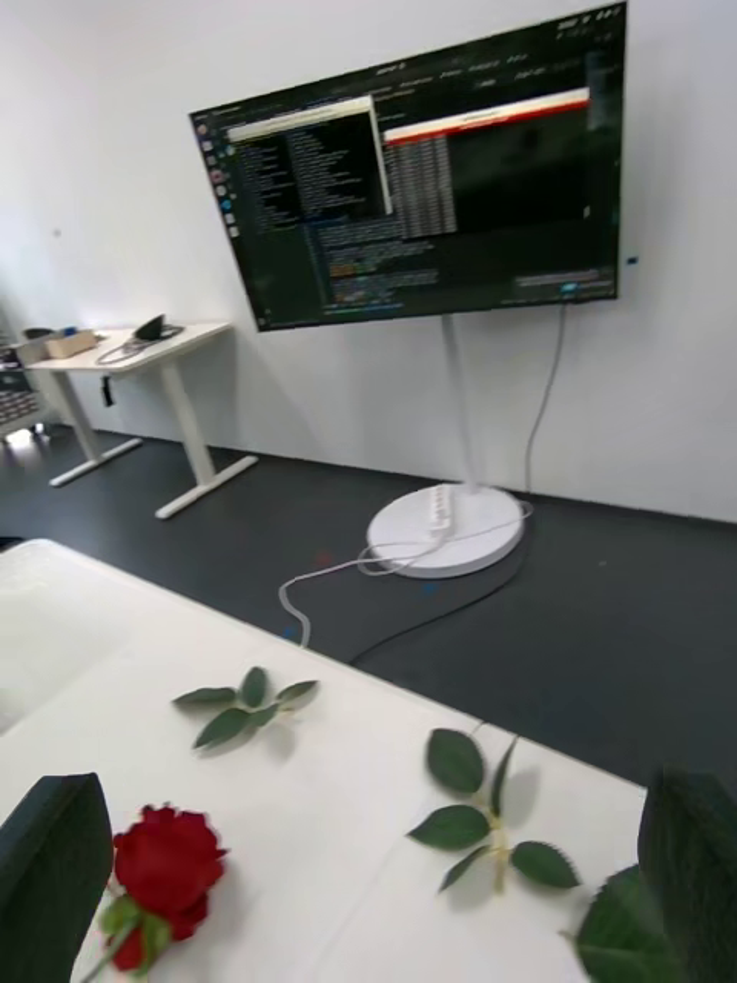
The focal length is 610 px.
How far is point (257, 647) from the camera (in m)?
0.670
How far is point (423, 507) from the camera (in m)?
2.258
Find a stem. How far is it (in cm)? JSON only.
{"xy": [126, 933], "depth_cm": 39.8}
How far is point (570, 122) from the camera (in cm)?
141.1
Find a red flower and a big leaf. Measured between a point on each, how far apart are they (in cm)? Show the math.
Red flower: at (169, 865), depth ≈ 39.6 cm
Big leaf: at (452, 827), depth ≈ 43.4 cm
Offset in the image plane ≈ 19.3 cm
Depth offset = 43.4 − 39.6 = 3.8 cm
Distance = √(offset in the image plane² + depth offset²) = √(19.3² + 3.8²) = 19.7 cm
